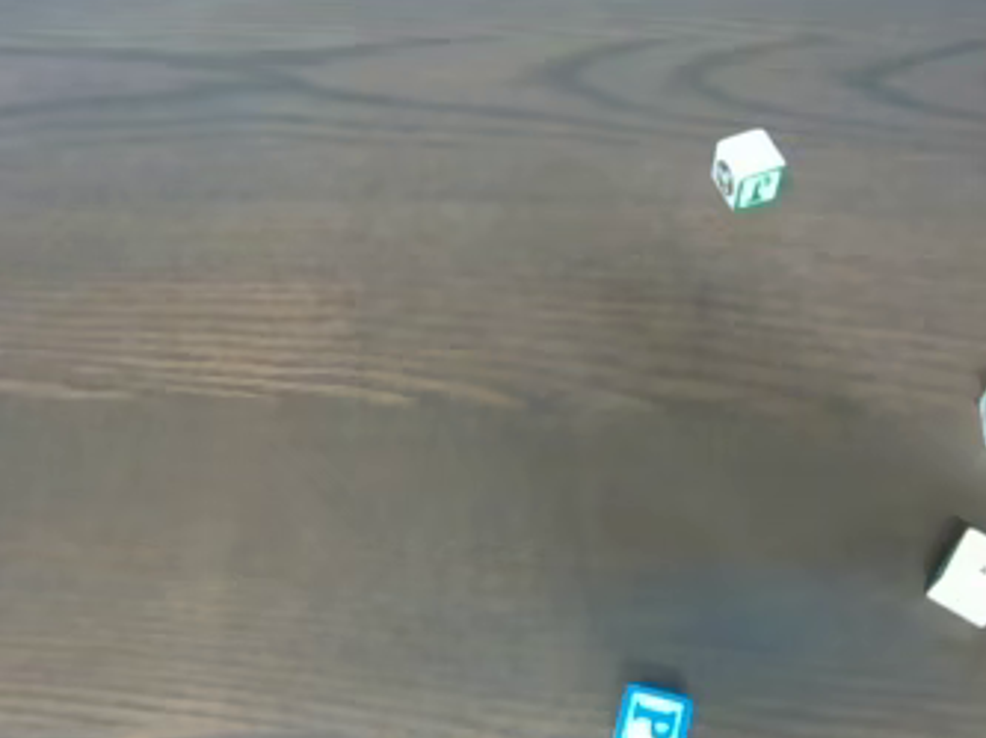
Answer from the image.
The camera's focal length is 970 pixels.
[request] What's the depth to the cube at (753, 167)?
[reply] 21.7in, roughly.
[request] What's the depth to the white block at (975, 579)?
[reply] 17.4in, roughly.
[request] Looking at the picture, what's the actual width of the cube at (753, 167)?
[reply] Around 1.6in, I'd say.
